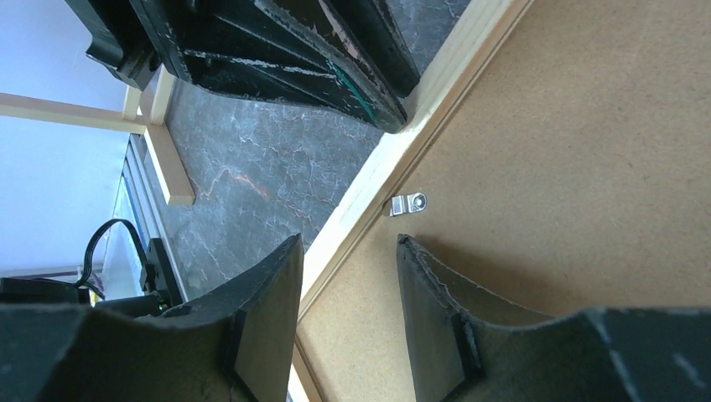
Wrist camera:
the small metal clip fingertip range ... 0.03 m
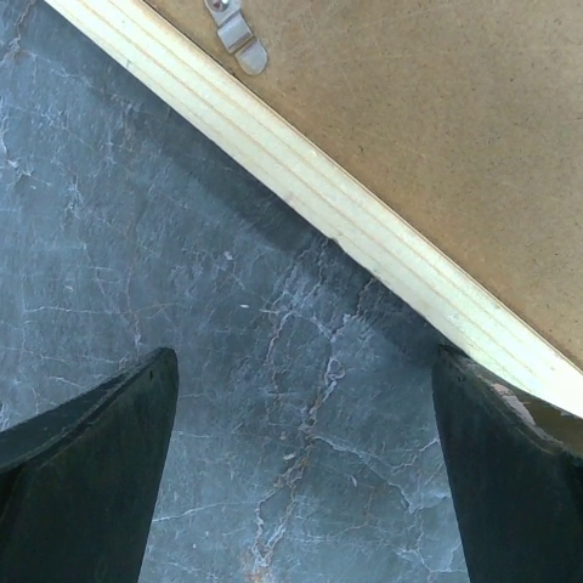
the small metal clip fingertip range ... 0.09 m
